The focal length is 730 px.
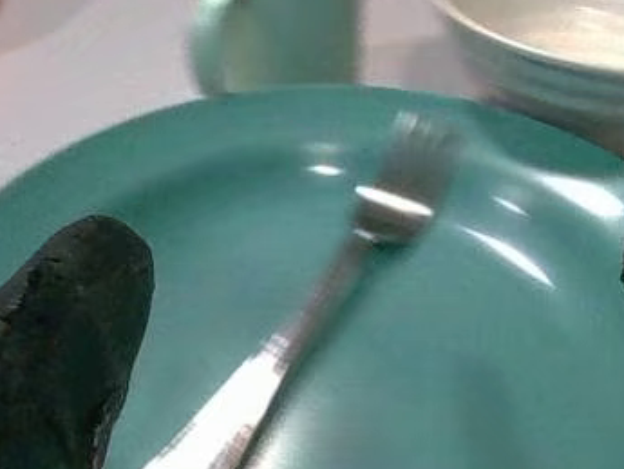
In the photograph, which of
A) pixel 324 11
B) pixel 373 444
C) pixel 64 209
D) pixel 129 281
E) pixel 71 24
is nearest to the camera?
pixel 129 281

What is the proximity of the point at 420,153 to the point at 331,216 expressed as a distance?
1.70 inches

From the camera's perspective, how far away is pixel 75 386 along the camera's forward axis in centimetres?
7.7

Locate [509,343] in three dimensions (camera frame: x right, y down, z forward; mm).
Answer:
(61, 33, 224)

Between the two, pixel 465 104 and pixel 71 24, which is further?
pixel 71 24

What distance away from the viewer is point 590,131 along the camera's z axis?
0.882ft

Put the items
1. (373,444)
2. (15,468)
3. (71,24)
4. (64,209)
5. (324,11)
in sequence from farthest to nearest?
(71,24) → (324,11) → (64,209) → (373,444) → (15,468)

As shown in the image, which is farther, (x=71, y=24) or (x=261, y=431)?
(x=71, y=24)

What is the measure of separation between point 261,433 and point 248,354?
28mm

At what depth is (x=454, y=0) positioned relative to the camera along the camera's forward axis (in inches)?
13.51

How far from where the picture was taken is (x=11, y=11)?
46.2 cm

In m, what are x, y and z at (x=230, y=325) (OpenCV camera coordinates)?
(-0.025, 0.028, 0.234)

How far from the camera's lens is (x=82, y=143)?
26.7cm

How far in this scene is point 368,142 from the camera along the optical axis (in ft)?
0.948

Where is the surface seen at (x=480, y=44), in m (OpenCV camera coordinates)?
(0.063, -0.071, 0.269)

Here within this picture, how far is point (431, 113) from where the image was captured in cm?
29.1

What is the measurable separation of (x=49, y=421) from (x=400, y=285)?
0.599 feet

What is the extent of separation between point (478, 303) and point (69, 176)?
14.5 centimetres

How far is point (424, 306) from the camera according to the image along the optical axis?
238mm

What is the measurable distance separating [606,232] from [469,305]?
5.3 cm

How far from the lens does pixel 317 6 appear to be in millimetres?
308

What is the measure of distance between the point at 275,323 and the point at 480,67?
0.126 meters

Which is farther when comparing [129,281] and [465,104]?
[465,104]
